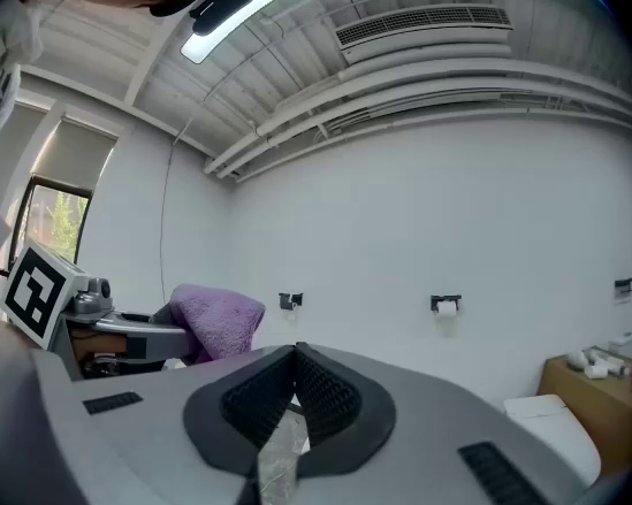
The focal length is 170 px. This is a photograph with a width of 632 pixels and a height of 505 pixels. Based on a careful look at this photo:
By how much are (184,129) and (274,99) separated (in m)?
0.977

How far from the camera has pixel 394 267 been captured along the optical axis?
1132 millimetres

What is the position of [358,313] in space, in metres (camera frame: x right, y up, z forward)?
(0.304, -0.425, 1.172)

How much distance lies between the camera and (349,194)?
4.534 ft

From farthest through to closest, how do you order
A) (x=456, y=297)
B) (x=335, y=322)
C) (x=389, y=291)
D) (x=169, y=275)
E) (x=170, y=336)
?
(x=169, y=275) > (x=335, y=322) > (x=389, y=291) > (x=456, y=297) > (x=170, y=336)

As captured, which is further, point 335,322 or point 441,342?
point 335,322

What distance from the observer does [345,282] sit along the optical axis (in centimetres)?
125.9

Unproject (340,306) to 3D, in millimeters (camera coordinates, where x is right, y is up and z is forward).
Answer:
(182, -396, 1242)

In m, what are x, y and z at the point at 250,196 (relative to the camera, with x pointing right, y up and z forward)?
(-0.787, 0.696, 1.965)

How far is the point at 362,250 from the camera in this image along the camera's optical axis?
1254mm

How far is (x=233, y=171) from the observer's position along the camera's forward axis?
1992 millimetres

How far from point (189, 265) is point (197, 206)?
2.271 ft

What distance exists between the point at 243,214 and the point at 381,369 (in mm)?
2151

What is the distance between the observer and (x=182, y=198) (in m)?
1.538

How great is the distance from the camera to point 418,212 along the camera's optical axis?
1121 millimetres

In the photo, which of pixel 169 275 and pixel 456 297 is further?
pixel 169 275

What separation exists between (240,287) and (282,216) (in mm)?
889

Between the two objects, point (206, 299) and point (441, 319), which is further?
point (441, 319)

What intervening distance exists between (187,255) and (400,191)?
207.1 centimetres

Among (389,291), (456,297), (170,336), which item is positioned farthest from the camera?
(389,291)

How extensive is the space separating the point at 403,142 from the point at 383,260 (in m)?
0.999

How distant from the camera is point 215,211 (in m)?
1.917

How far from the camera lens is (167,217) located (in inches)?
54.59
